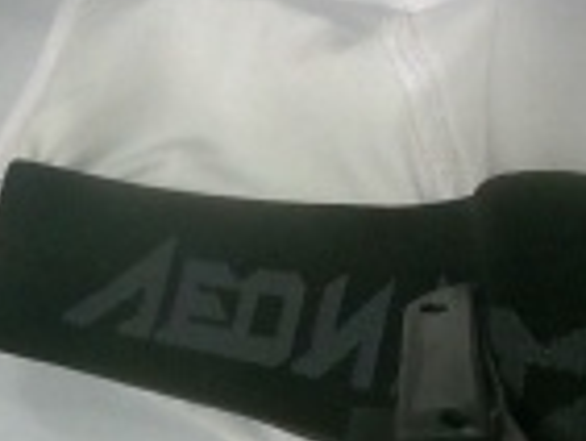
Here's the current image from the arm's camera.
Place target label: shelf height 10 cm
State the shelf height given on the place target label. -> 10 cm
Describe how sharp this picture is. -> It is blurry and low in detail, with soft edges throughout.
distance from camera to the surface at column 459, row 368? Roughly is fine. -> 3 inches
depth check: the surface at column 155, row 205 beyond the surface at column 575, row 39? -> Yes
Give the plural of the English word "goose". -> Geese
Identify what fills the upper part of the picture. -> It is pale, whitish fabric with a seam running down it.
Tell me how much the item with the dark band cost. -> The photo doesn't show a price, so I can't tell what it cost.
